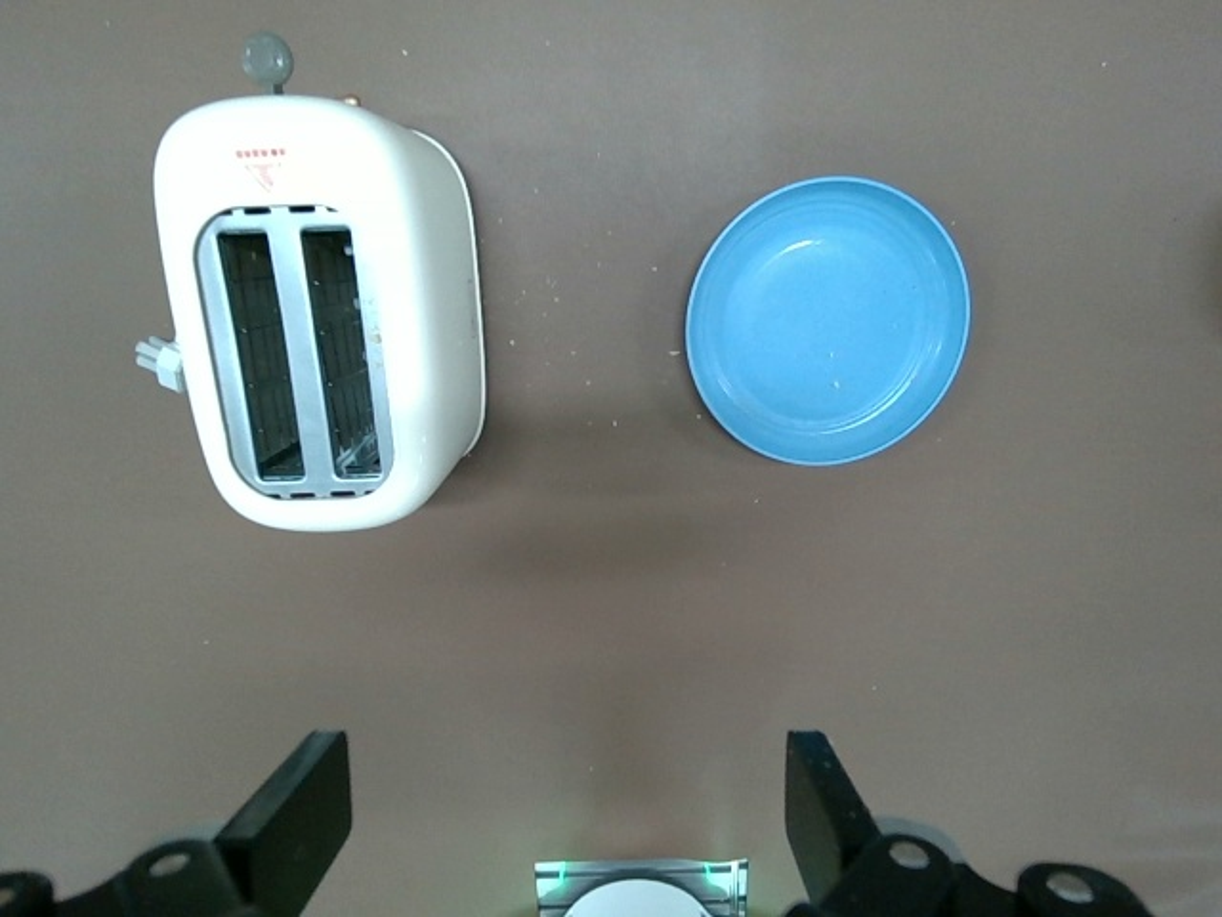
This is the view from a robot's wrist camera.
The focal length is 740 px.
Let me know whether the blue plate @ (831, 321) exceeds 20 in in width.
nope
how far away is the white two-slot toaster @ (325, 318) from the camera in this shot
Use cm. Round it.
39 cm
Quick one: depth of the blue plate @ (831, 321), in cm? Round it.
53 cm
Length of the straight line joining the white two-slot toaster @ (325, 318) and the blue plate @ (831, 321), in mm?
340 mm
